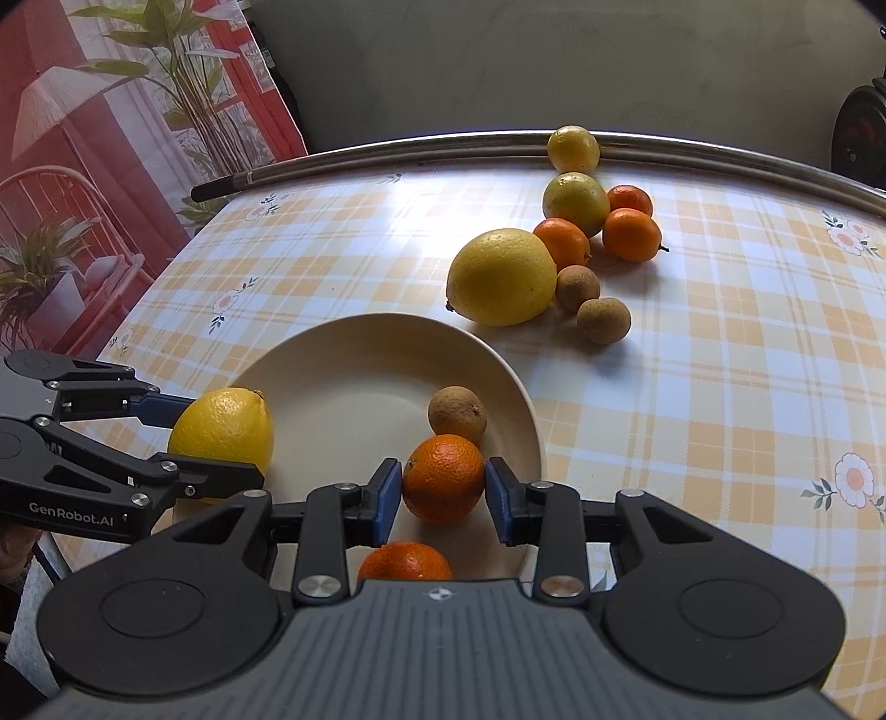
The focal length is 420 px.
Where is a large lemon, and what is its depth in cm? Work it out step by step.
Location: (503, 276)
Edges: (448, 277), (556, 277)
Apparent size = 556 - 448 = 108 px
Actual size ≈ 5.8 cm
Depth = focal length × actual size / apparent size = 420 × 5.8 / 108 = 22.6 cm
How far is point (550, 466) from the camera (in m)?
0.185
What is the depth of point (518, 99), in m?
1.161
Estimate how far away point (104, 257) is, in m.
0.602
